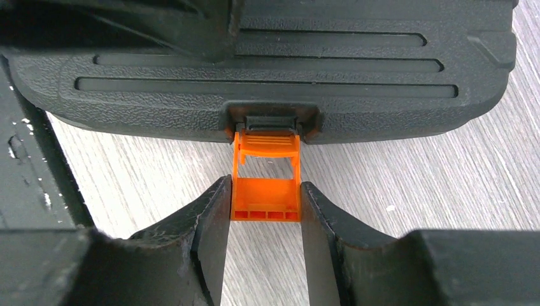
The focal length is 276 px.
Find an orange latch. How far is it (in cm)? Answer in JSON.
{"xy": [265, 148], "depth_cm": 14.1}
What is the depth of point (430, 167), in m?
0.197
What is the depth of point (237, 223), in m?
0.190
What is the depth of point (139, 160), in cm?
18.7
